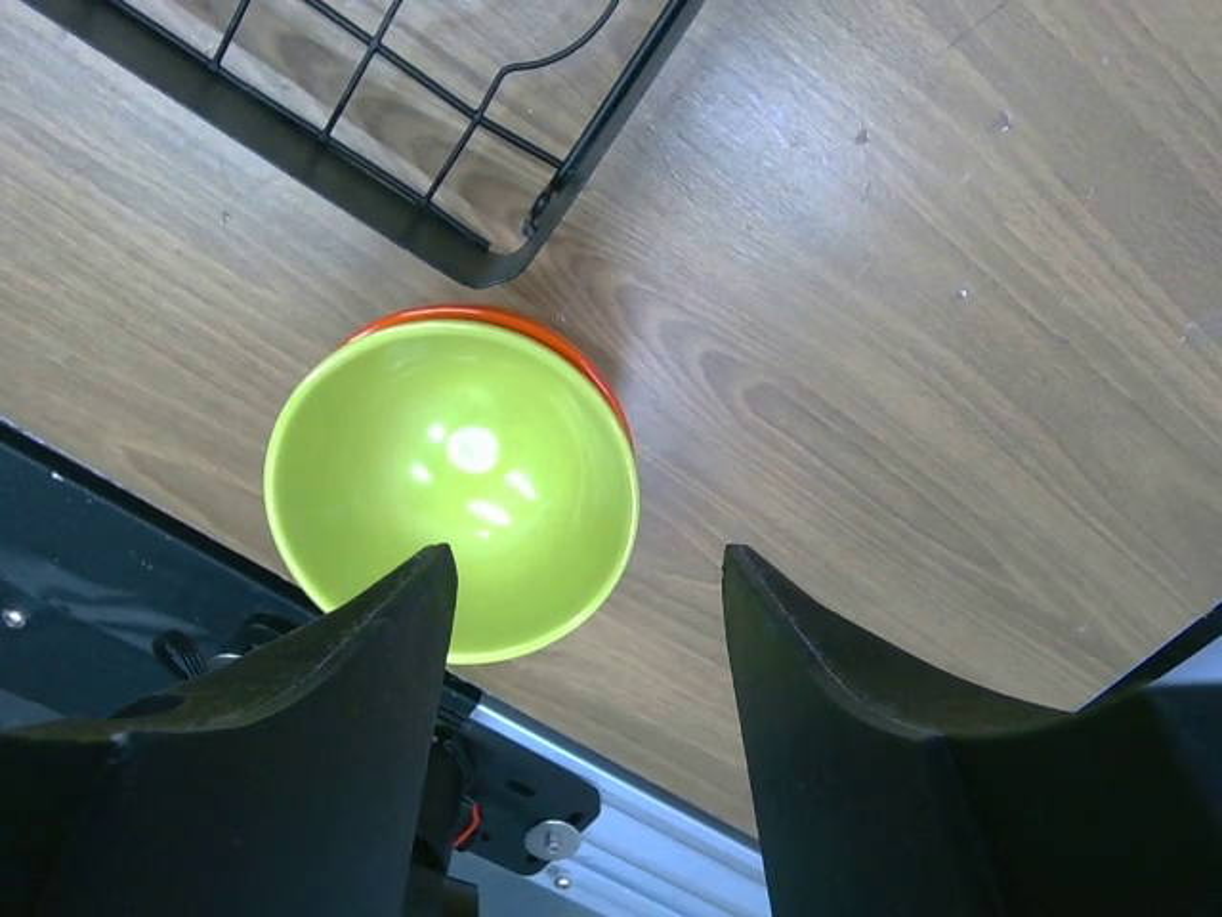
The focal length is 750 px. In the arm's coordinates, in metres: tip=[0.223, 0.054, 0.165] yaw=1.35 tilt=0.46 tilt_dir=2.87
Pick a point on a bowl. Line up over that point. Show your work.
Bowl: pixel (461, 434)
Spot straight below the gripper: (589, 417)
Gap right in the picture ≈ -0.045 m
Gap up in the picture ≈ -0.017 m
Picture right, in the arm's axes = (cos(yaw), sin(yaw)) = (cos(1.35), sin(1.35)) = (0.219, 0.976)
Picture up, in the arm's axes = (-sin(yaw), cos(yaw)) = (-0.976, 0.219)
Move = gap right * picture right + gap up * picture up = -0.045 * (0.219, 0.976) + (-0.017) * (-0.976, 0.219) = (0.007, -0.048) m
New position = tip + move = (0.223, 0.054) + (0.007, -0.048) = (0.230, 0.006) m
Length of the move = sqrt(0.007^2 + (-0.048)^2) = 0.049 m
Already lined up (within 0.02 m)? 0.049 >= 0.02, so no
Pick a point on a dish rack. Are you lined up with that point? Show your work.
Dish rack: pixel (298, 144)
Spot straight below the gripper: (589, 417)
Gap right in the picture ≈ -0.084 m
Gap up in the picture ≈ 0.077 m
Picture right, in the arm's axes = (cos(yaw), sin(yaw)) = (cos(1.35), sin(1.35)) = (0.219, 0.976)
Picture up, in the arm's axes = (-sin(yaw), cos(yaw)) = (-0.976, 0.219)
Move = gap right * picture right + gap up * picture up = -0.084 * (0.219, 0.976) + 0.077 * (-0.976, 0.219) = (-0.094, -0.065) m
New position = tip + move = (0.223, 0.054) + (-0.094, -0.065) = (0.129, -0.011) m
Length of the move = sqrt((-0.094)^2 + (-0.065)^2) = 0.114 m
Lined up (within 0.02 m)? 0.114 >= 0.02, so no
